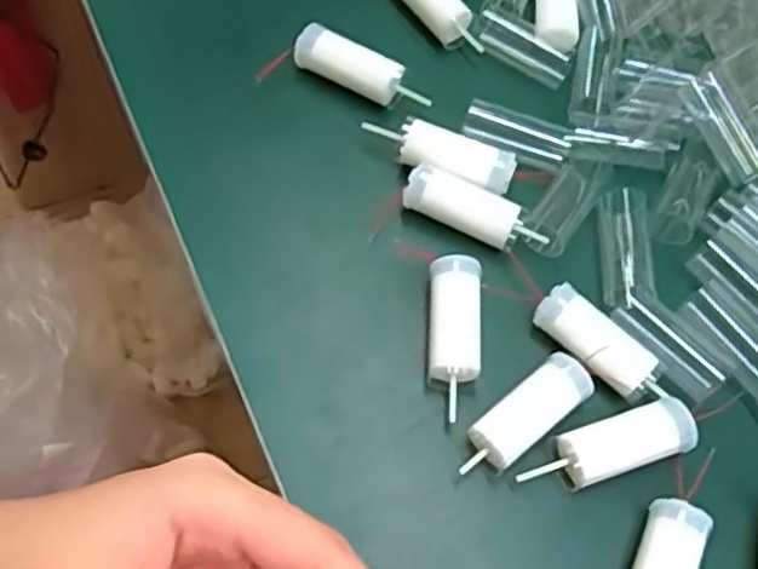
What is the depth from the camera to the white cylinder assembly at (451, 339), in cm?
31.3
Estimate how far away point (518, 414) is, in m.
0.294
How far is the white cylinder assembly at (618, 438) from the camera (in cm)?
29.7
